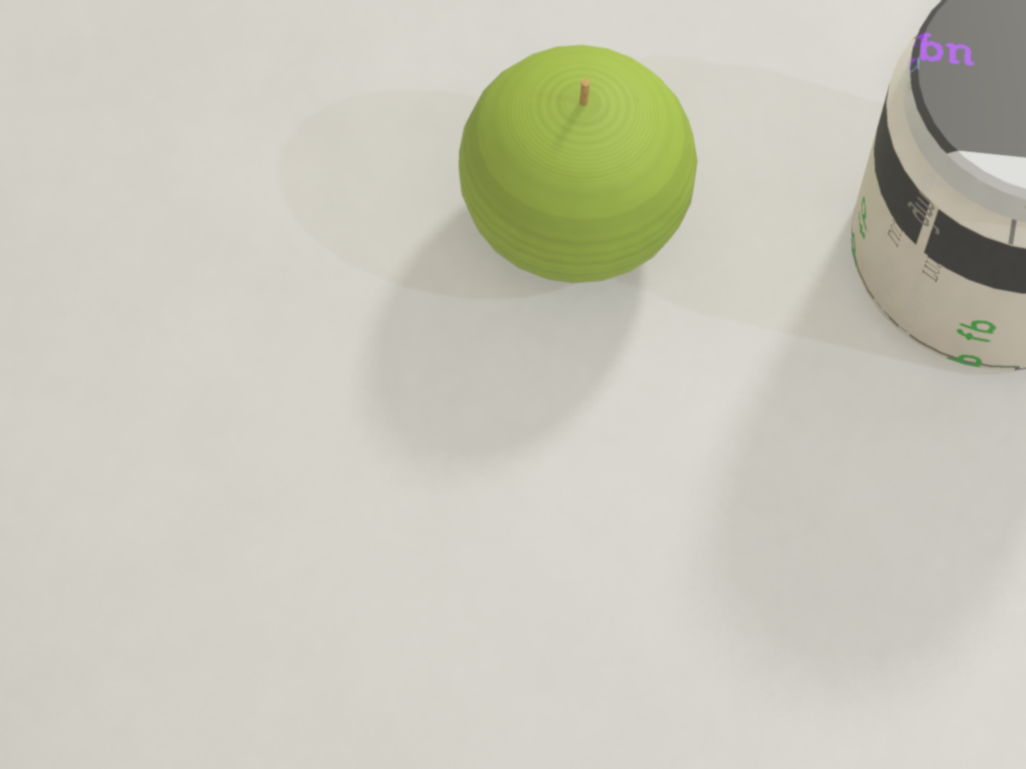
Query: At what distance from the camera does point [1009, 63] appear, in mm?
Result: roughly 716 mm
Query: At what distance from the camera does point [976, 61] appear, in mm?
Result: roughly 716 mm
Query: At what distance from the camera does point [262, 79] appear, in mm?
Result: roughly 822 mm
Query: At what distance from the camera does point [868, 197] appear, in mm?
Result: roughly 762 mm
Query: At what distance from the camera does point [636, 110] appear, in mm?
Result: roughly 744 mm
